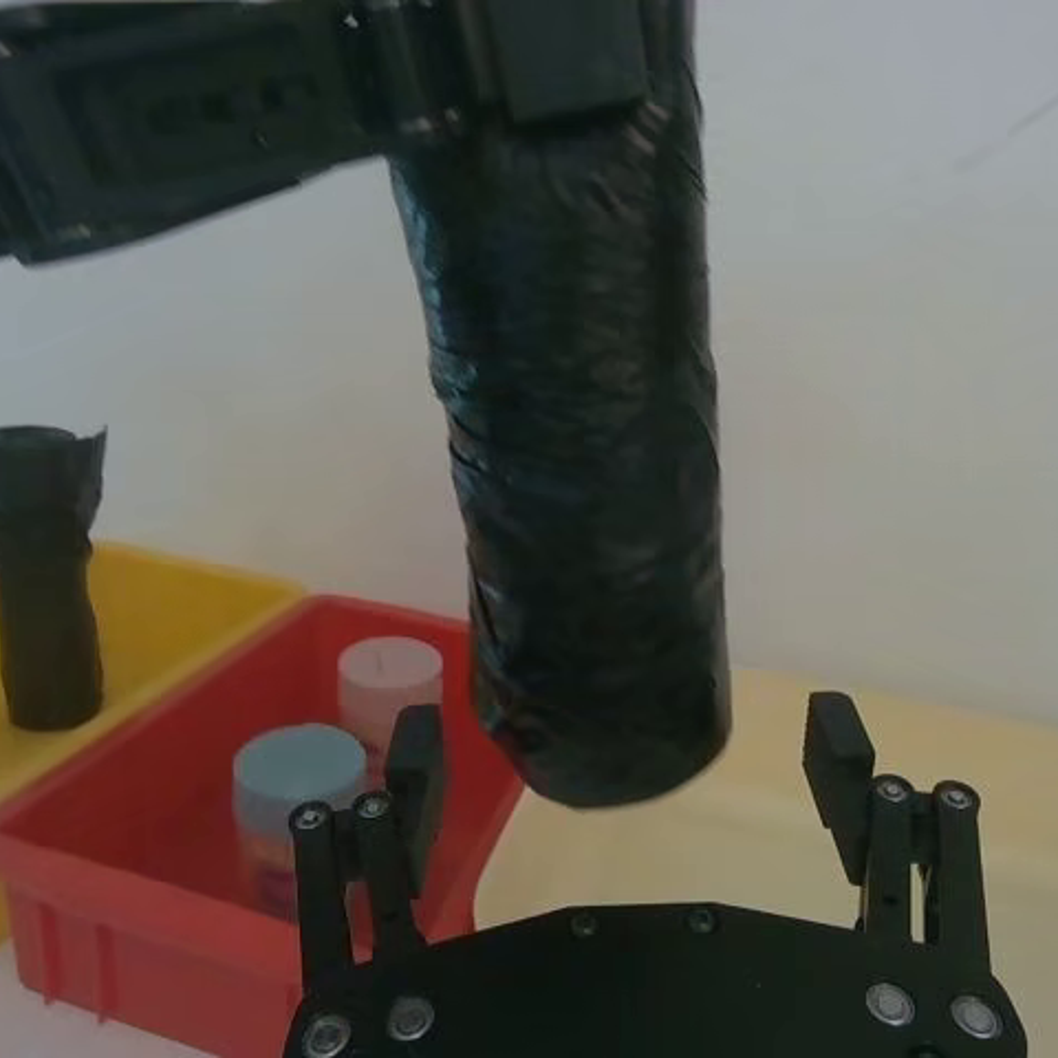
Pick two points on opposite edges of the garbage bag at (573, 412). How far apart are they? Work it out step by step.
Real span ~ 10.7 cm
Endpoints: (546, 137), (612, 806)
Span in pixels = sqrt((612 - 546)**2 + (806 - 137)**2) = 672 px
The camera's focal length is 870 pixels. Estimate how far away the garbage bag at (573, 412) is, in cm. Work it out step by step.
Depth = focal length * real span / span in pixels = 870 * 10.7 / 672 = 13.9 cm
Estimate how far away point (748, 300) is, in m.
0.45
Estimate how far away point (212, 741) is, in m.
0.42
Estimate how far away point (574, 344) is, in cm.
12.2
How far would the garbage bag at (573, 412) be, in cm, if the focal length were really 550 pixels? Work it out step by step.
Depth = focal length * real span / span in pixels = 550 * 10.7 / 672 = 8.8 cm
